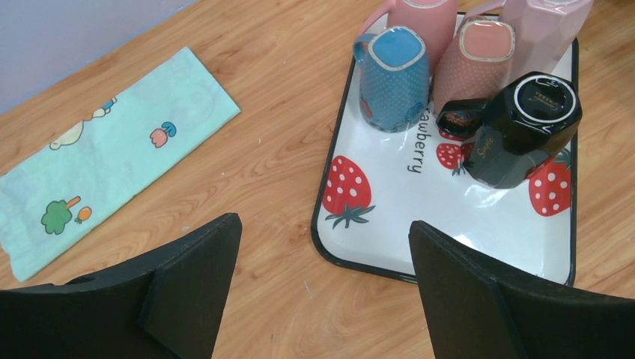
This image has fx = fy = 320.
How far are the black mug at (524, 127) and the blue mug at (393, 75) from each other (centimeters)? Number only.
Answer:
12.4
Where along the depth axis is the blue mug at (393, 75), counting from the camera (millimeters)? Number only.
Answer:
312
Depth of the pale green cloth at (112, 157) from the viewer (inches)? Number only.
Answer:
17.6
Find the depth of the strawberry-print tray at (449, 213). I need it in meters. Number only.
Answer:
0.358
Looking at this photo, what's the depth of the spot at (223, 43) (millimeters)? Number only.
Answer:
494
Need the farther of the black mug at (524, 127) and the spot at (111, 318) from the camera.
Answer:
black mug at (524, 127)
